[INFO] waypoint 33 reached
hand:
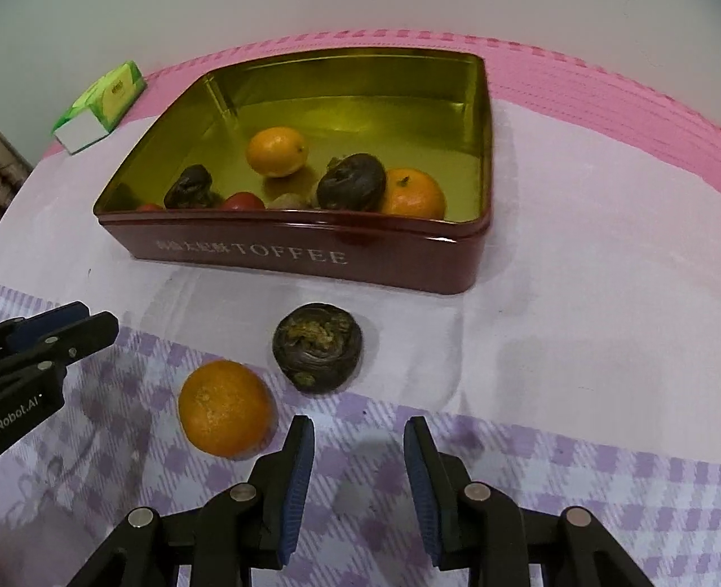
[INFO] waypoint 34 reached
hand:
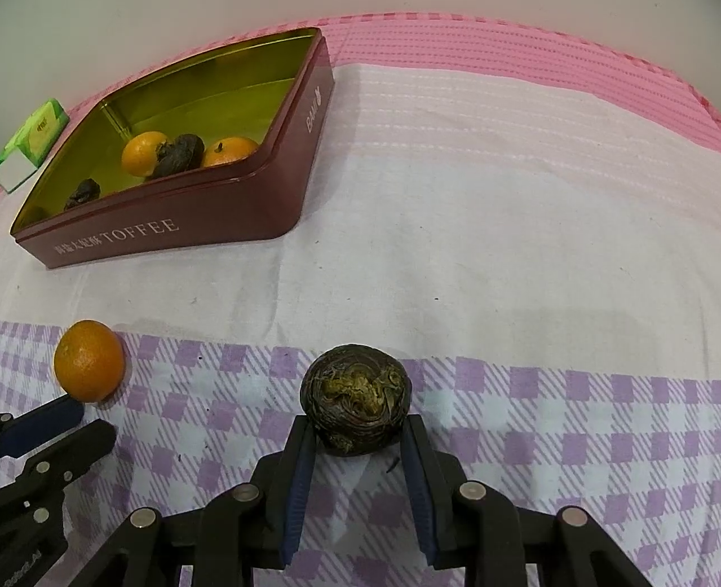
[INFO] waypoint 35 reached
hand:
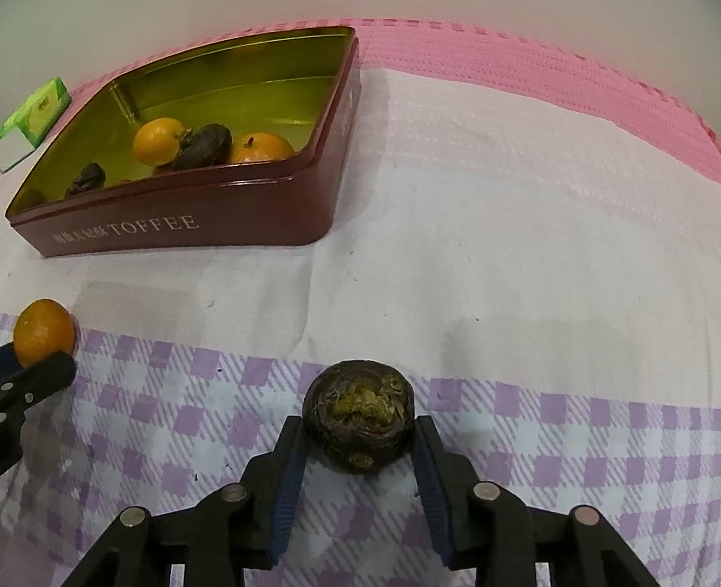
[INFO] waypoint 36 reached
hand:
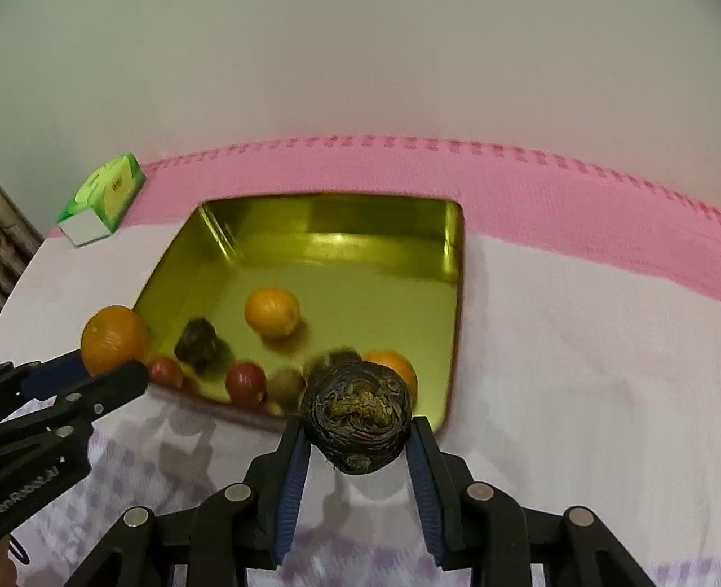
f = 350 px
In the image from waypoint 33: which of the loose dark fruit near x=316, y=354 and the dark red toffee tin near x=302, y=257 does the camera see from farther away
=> The dark red toffee tin
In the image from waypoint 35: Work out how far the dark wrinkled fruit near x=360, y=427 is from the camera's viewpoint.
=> About 102 millimeters
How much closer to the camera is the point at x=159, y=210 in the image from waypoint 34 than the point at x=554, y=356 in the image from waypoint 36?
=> 65 millimeters
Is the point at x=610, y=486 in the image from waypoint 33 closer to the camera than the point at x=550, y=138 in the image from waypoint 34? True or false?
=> True
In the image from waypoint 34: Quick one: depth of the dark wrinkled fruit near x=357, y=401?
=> About 106 millimeters
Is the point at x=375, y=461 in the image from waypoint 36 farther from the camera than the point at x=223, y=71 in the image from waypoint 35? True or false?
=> False
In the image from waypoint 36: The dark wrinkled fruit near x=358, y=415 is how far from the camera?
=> About 104 millimeters
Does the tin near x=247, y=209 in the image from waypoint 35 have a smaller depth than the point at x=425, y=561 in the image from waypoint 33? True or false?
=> False
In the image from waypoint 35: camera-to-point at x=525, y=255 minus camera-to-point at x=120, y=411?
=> About 31 millimeters
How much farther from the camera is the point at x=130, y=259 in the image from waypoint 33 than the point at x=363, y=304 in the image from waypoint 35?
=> 66 millimeters
